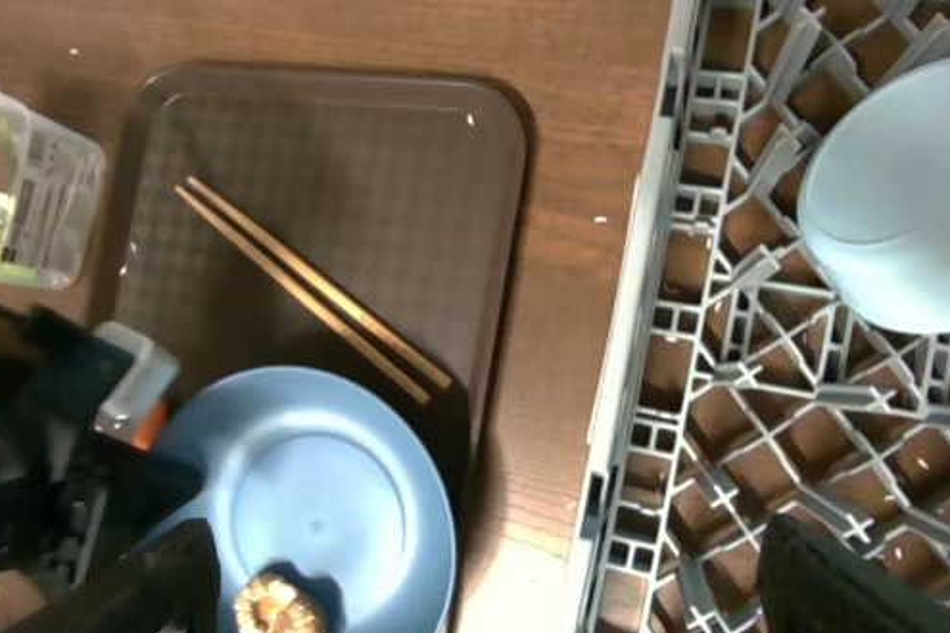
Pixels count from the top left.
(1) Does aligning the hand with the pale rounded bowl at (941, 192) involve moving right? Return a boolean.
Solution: true
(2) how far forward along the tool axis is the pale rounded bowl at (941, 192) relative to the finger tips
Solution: about 17.6 cm
